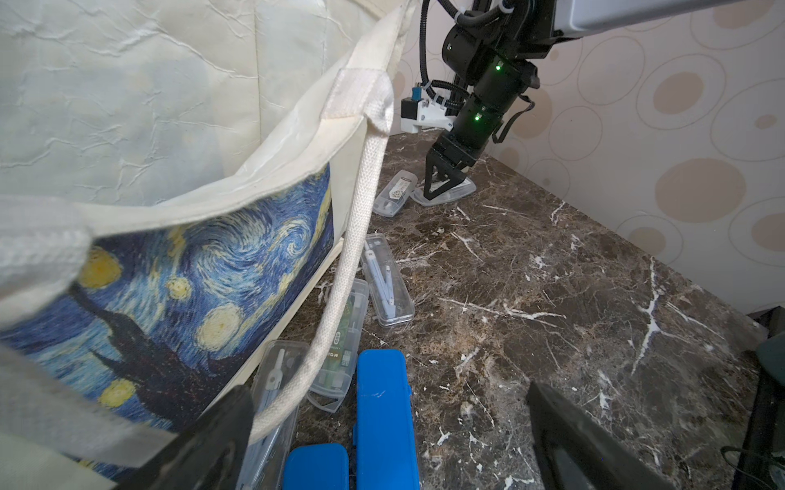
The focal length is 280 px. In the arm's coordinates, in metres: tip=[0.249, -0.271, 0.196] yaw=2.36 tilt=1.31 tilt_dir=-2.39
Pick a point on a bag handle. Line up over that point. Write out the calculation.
Bag handle: pixel (352, 263)
Spot straight below the gripper: below the picture
Gap right in the picture ≈ -0.021 m
Gap up in the picture ≈ 0.102 m
Picture right, in the arm's axes = (cos(yaw), sin(yaw)) = (cos(2.36), sin(2.36)) = (-0.710, 0.704)
Picture up, in the arm's axes = (-sin(yaw), cos(yaw)) = (-0.704, -0.710)
Move = gap right * picture right + gap up * picture up = -0.021 * (-0.710, 0.704) + 0.102 * (-0.704, -0.710) = (-0.057, -0.087) m
Target = tip + move = (0.249, -0.271) + (-0.057, -0.087) = (0.192, -0.358) m
Distance to move = sqrt((-0.057)^2 + (-0.087)^2) = 0.104 m
Lined up to begin with (within 0.02 m)? 0.104 >= 0.02, so no
